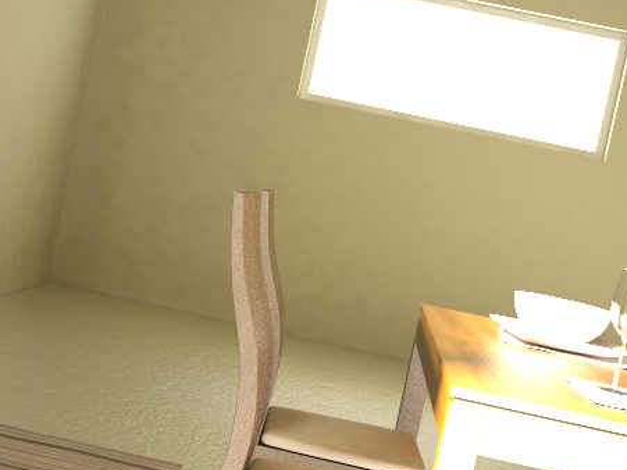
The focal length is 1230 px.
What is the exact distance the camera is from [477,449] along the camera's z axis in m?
2.01

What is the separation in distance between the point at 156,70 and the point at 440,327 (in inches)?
217

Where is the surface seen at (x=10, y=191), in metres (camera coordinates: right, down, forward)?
(-1.70, -0.24, 6.86)

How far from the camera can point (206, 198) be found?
8091 mm

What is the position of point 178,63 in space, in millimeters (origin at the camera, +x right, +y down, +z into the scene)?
(-885, -1125, 8062)

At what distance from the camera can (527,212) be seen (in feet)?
26.2

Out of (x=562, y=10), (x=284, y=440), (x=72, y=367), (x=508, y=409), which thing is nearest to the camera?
(x=508, y=409)

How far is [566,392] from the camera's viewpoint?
2210mm

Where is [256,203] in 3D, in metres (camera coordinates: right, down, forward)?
(-0.12, -0.06, 2.49)

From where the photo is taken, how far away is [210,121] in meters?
8.07

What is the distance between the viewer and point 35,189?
7.36 meters

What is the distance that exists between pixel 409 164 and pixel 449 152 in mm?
272

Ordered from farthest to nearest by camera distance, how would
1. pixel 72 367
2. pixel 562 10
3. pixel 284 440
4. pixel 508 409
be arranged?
1. pixel 562 10
2. pixel 72 367
3. pixel 284 440
4. pixel 508 409

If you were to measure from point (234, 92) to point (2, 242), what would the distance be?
194 cm

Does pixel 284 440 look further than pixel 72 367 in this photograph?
No

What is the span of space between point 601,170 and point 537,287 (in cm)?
85

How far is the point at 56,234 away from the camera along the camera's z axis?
809cm

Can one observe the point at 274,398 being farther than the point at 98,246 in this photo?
No

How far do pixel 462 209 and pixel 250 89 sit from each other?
1.58 metres

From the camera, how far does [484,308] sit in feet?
26.3

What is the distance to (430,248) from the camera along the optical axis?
26.3 ft

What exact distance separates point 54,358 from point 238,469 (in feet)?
11.7

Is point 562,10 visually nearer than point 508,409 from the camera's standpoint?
No
